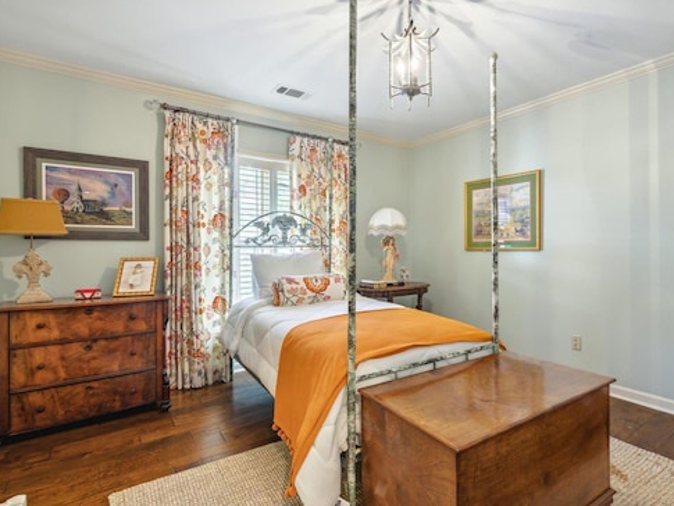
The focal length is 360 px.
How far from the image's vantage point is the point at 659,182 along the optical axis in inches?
103

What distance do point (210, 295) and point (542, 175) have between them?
10.6 feet

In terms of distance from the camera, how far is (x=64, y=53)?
8.78 feet

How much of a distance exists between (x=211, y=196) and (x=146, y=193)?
1.69ft

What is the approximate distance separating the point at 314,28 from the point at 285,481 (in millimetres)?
2661

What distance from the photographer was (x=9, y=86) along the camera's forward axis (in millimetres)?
2679

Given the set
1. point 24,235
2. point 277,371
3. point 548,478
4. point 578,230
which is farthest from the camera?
point 578,230

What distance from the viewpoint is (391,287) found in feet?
12.6

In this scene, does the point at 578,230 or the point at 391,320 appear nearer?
the point at 391,320

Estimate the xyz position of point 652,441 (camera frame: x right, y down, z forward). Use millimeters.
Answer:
(1959, 1170, 2119)

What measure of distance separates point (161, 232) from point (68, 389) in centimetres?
135

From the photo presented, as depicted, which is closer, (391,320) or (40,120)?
(391,320)

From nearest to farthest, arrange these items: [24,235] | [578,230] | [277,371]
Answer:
[277,371], [24,235], [578,230]

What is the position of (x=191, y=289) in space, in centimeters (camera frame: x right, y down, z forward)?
(-126, 33, 314)

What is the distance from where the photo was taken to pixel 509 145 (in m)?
3.59

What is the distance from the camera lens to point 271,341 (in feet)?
7.32

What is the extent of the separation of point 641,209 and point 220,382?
3.75 m

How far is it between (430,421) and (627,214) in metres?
2.65

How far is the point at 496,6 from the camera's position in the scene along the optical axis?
2.10 m

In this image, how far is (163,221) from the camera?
3.14 meters

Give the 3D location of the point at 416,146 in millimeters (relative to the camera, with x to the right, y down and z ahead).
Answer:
(1023, -1351, 4644)

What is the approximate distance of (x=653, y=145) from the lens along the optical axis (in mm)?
2641
